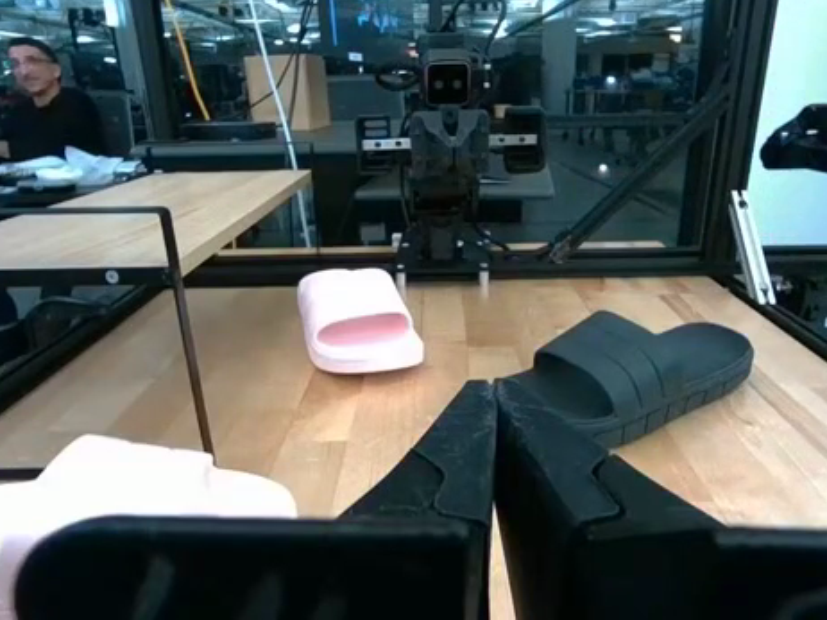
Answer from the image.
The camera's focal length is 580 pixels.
To line up with the gripper, the black slide at [639, 373] should be shifted sideways, as seen in the image, to the left.
Carrying the pink slide at [360, 319] to the black slide at [639, 373] means a horizontal move to the right in the frame.
